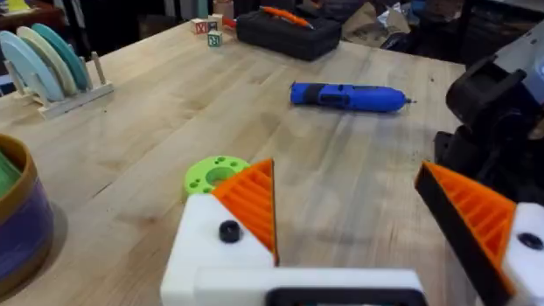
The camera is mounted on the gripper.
viewer distance to the spot at <492, 258> (cm):
11.4
sensor-to-spot at <82, 226> distance (cm):
34.2
depth to the spot at <517, 75> (cm):
31.9
